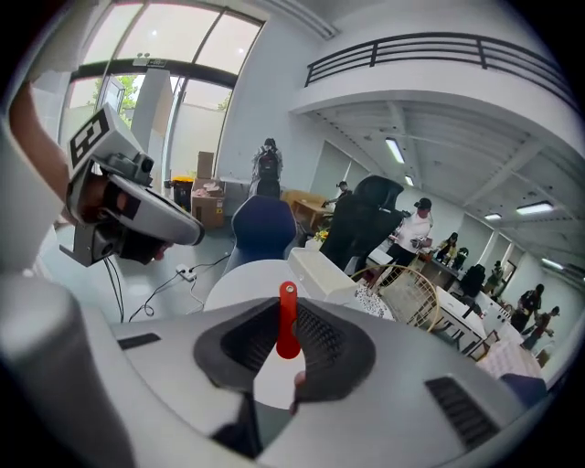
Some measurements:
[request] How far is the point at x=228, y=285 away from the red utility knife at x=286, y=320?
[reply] 0.34m
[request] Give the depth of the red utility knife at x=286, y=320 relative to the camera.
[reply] 0.10m, roughly.
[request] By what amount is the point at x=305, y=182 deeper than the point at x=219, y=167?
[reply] By about 1.19m.
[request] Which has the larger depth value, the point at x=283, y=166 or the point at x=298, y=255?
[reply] The point at x=283, y=166.
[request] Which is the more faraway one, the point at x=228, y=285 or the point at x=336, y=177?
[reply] The farther one is the point at x=336, y=177.
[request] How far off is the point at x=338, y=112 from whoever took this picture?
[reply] The depth is 2.26m.
